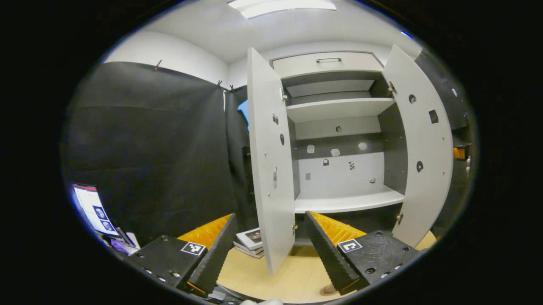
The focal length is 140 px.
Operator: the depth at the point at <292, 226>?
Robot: 41.0 centimetres.
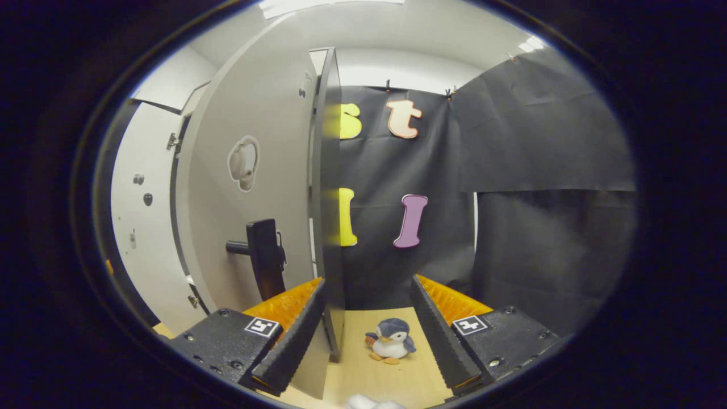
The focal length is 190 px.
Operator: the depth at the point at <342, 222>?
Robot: 85.5 centimetres.
